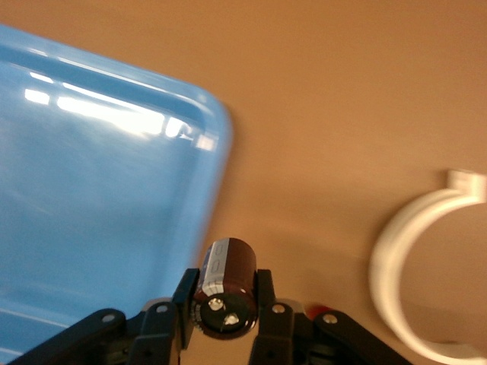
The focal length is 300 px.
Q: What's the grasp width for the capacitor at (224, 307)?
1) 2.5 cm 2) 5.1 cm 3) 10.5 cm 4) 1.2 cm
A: 1) 2.5 cm
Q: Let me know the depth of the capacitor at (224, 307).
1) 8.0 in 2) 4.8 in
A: 2) 4.8 in
